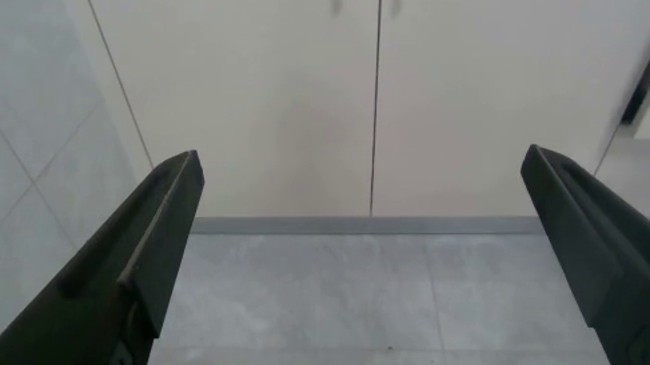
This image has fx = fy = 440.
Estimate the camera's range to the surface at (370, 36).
about 63.3 centimeters
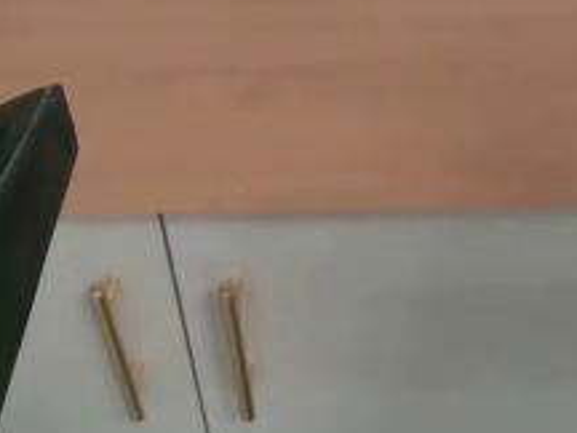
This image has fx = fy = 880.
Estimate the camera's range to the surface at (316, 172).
about 50.4 centimeters
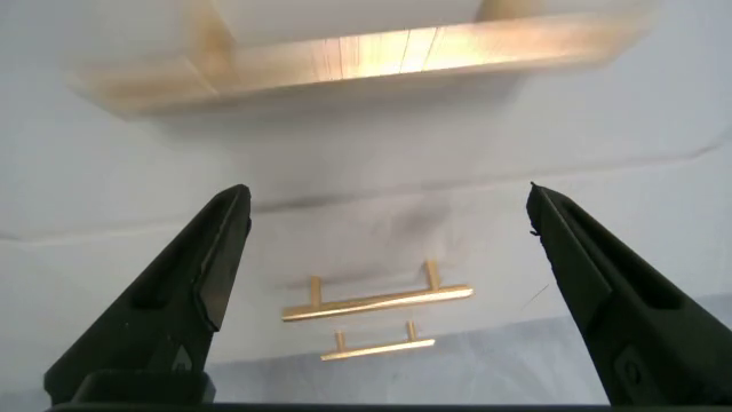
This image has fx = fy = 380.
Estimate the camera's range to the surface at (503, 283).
about 32.9 centimeters
